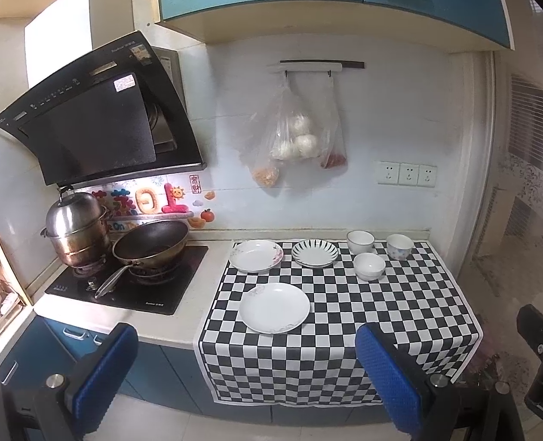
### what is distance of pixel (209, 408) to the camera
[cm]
Around 92 centimeters.

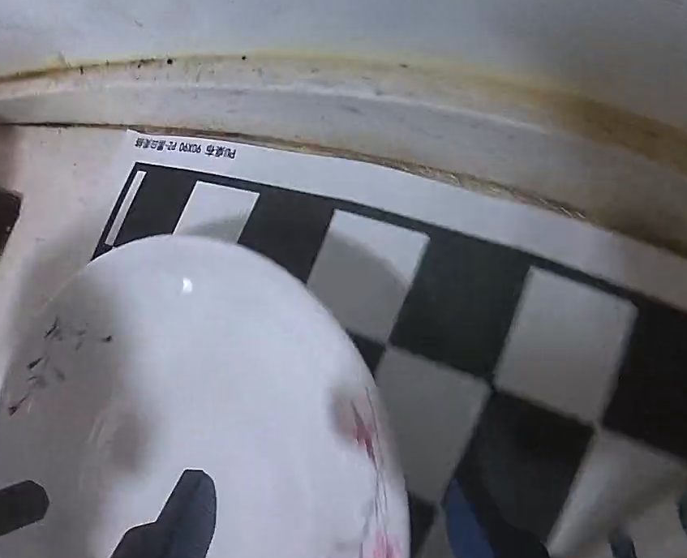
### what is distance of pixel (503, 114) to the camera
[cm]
Around 14 centimeters.

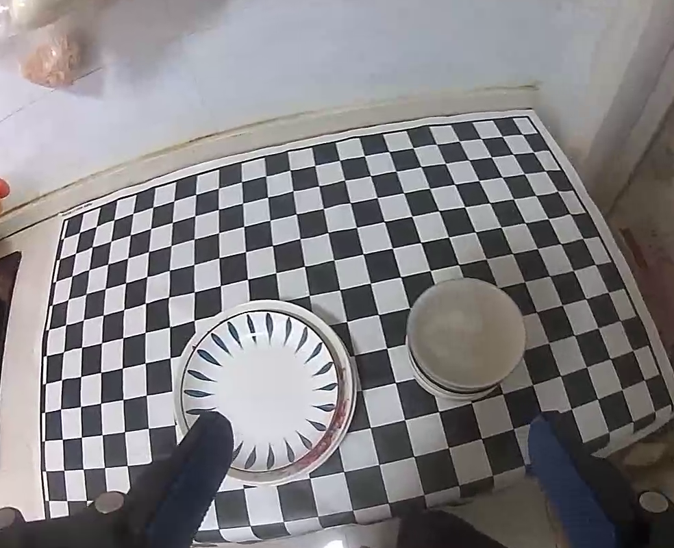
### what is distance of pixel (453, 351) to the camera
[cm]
Around 38 centimeters.

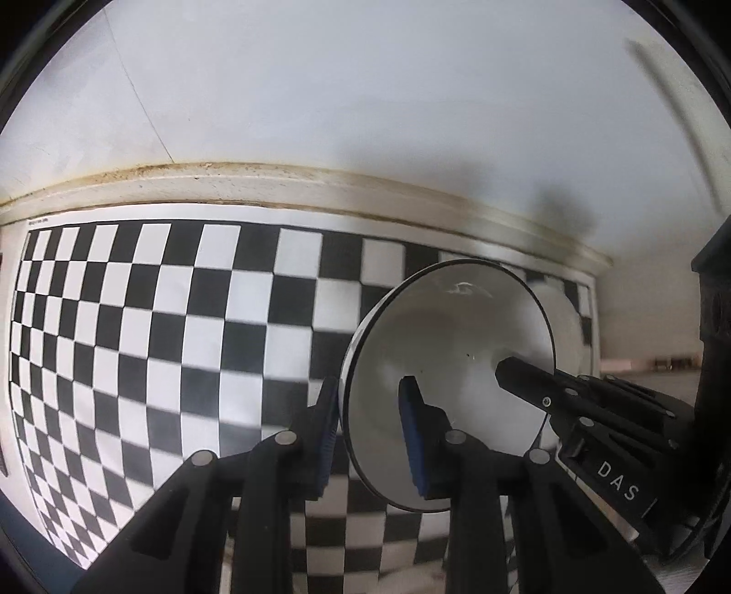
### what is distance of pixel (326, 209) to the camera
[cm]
Around 25 centimeters.

